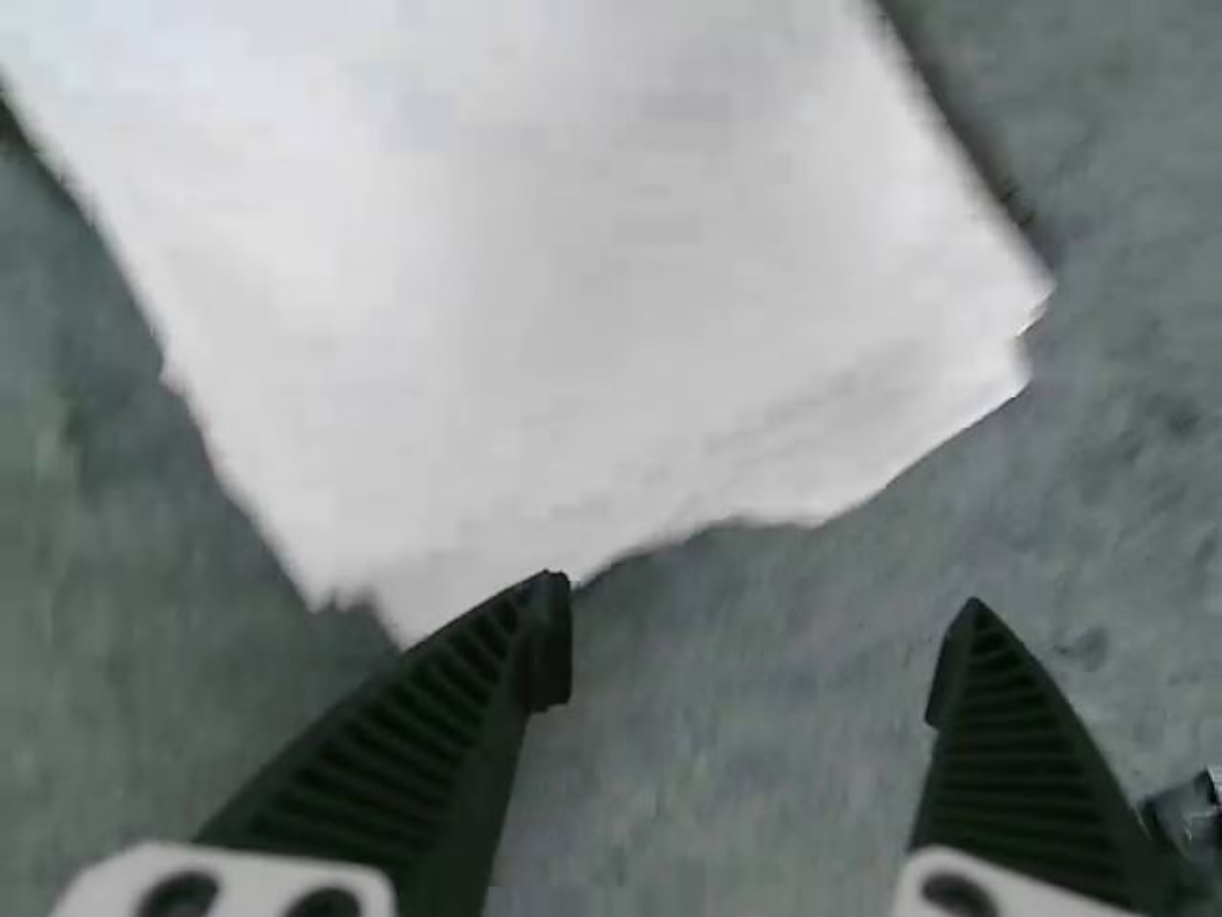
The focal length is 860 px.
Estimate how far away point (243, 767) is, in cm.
22.0
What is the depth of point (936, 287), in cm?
23.3
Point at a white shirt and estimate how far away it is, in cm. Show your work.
Location: (554, 266)
Edge pixels: (147, 321), (1033, 321)
Size in pixels = 1033 - 147 = 886 px
Physical size ≈ 22.9 cm
Depth = focal length × physical size / size in pixels = 860 × 22.9 / 886 = 22.2 cm
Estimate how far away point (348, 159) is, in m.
0.21
